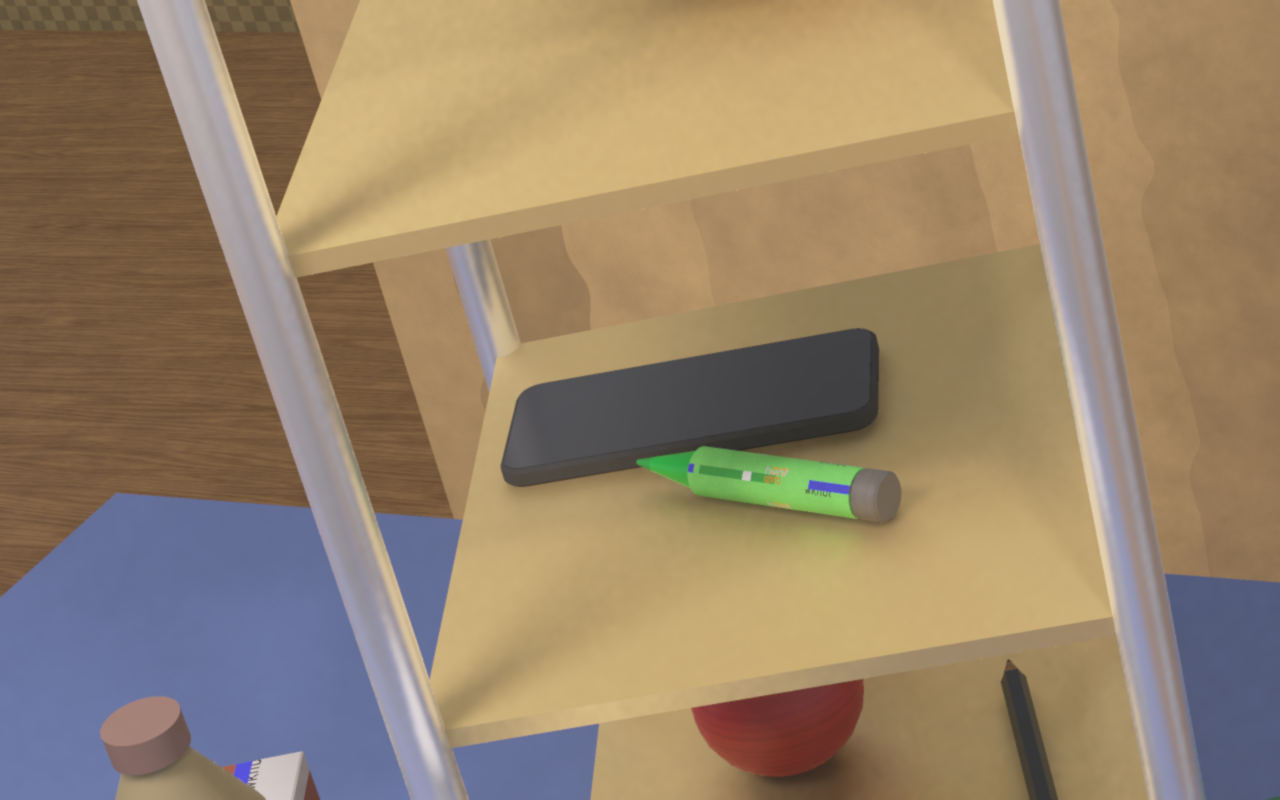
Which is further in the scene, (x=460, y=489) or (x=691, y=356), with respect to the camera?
(x=460, y=489)

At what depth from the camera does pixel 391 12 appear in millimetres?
1055

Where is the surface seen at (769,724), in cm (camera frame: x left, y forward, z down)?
(-5.3, 116.5, 13.2)

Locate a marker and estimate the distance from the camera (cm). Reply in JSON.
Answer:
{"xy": [783, 482], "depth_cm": 102.3}

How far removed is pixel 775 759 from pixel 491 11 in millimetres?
339

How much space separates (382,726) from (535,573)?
12.27 inches

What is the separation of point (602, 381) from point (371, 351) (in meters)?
2.801

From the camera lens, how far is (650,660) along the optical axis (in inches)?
38.15

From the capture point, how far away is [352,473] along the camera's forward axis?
2.988 feet

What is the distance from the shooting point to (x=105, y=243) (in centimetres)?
449.5

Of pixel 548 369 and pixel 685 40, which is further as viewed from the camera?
pixel 548 369

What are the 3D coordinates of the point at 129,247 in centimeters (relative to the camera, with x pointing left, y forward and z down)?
(79.2, 445.6, -23.7)

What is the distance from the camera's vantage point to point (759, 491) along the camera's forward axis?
40.53 inches

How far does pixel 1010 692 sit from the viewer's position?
119.9 centimetres

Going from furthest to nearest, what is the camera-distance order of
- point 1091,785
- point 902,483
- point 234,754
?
point 234,754 → point 1091,785 → point 902,483

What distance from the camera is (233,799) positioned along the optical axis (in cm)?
104.9

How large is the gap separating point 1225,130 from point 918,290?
380 millimetres

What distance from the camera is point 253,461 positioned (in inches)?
146.17
